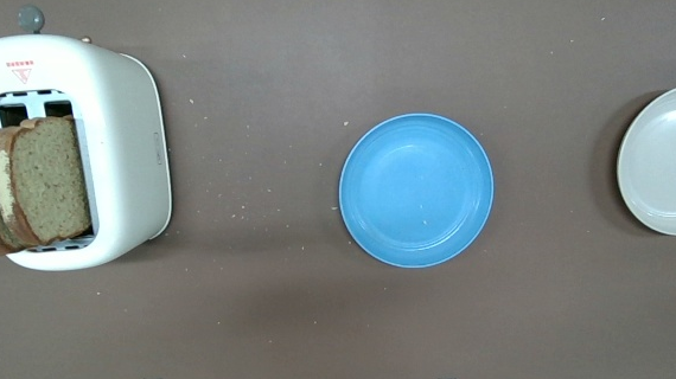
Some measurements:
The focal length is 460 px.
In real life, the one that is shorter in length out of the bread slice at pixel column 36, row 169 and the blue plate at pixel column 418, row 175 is the bread slice.
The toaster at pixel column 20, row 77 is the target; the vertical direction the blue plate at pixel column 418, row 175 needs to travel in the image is up.
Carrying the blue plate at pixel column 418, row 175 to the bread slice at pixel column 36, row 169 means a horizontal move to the left in the frame.
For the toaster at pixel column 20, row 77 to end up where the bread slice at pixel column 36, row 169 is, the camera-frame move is 3.2 cm to the right, 8.6 cm down and 2.7 cm back.
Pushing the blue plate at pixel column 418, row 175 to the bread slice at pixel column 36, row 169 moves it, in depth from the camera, closer
